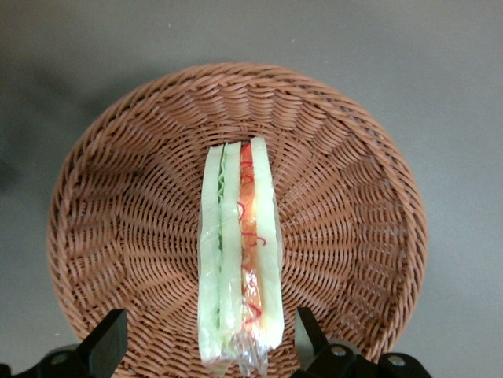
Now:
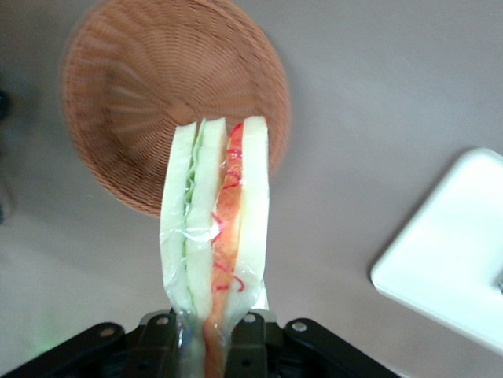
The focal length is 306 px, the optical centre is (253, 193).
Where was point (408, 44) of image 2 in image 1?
out of view
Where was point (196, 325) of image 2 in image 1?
moved
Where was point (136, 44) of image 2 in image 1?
[194, 138]
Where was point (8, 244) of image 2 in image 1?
out of view
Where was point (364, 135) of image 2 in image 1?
[486, 313]
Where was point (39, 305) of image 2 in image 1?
out of view
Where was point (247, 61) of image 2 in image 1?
[361, 196]
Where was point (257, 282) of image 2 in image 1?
moved
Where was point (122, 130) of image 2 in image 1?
[138, 255]
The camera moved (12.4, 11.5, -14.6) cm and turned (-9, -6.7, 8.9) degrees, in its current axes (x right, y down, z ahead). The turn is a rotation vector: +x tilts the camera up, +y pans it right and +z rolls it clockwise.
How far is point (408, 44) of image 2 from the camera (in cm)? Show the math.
Match in image 1: out of view, so can't triangulate
Depth ~ 38.8 cm
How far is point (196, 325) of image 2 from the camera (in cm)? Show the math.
Match in image 1: it moved, so can't triangulate
Depth ~ 12.0 cm
